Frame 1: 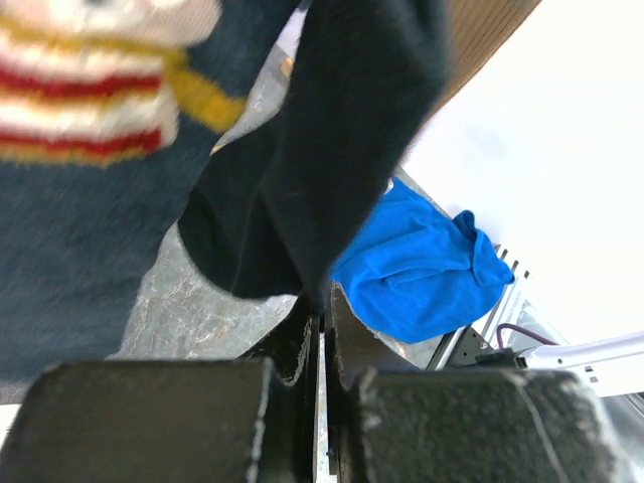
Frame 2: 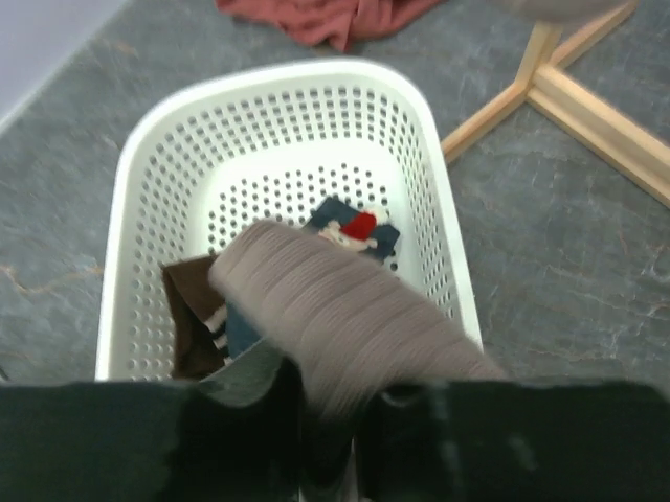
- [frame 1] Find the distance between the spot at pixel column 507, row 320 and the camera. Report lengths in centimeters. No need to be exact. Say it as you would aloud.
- Sixty-seven centimetres.
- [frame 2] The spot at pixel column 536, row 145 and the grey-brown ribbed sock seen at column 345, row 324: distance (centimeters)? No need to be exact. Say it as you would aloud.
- Thirty-four centimetres.
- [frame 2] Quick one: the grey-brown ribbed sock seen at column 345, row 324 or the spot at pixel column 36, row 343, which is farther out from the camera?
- The spot at pixel column 36, row 343.
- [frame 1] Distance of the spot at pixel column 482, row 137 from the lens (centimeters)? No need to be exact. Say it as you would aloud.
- Sixty-five centimetres.
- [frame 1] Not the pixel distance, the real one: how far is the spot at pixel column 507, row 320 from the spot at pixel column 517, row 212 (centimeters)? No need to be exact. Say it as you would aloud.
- Nineteen centimetres.
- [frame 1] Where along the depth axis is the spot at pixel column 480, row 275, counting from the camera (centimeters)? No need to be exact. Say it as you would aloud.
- Sixty-four centimetres.
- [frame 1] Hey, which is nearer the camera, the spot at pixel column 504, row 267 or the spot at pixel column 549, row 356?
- The spot at pixel column 549, row 356.
